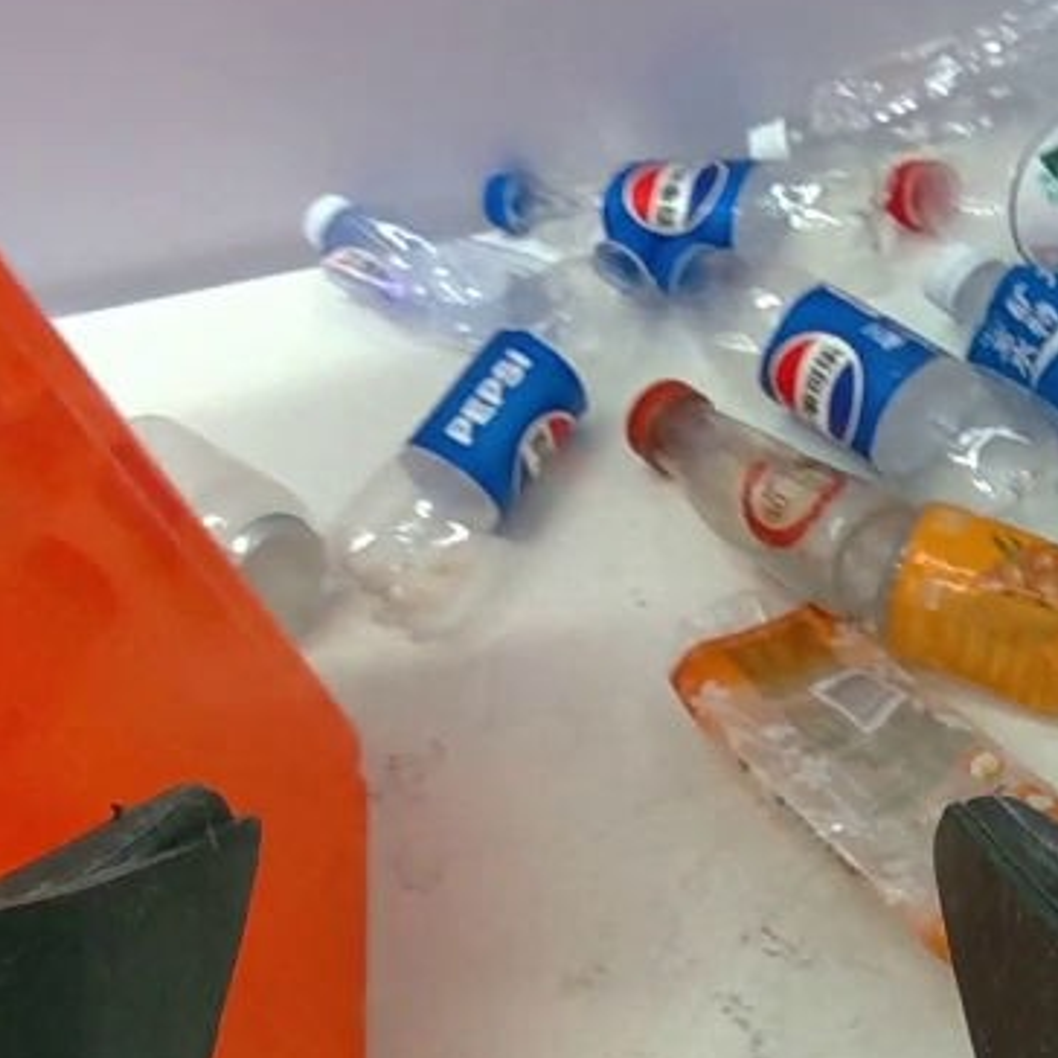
[request] Would the bottle @ [995, 611] have to move rightward in the image to sit directly above or below the cap @ [669, 393]?
[reply] no
[request] Would the horizontal pixel coordinate of the centre be larger than that of the bottle @ [995, 611]?
[reply] no
